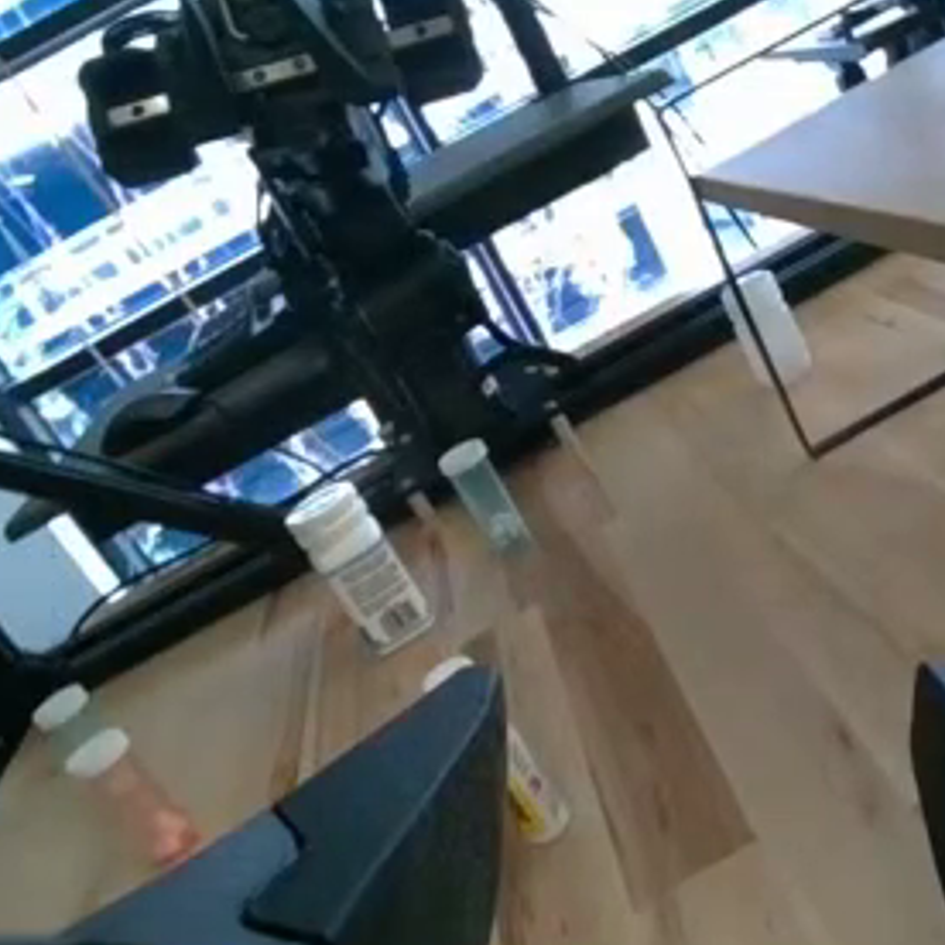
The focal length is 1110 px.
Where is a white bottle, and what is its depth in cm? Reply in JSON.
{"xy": [337, 532], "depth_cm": 55.2}
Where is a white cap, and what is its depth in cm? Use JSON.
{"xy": [63, 707], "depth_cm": 55.6}
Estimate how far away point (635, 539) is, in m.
0.557
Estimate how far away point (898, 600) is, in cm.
41.2
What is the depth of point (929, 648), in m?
0.381
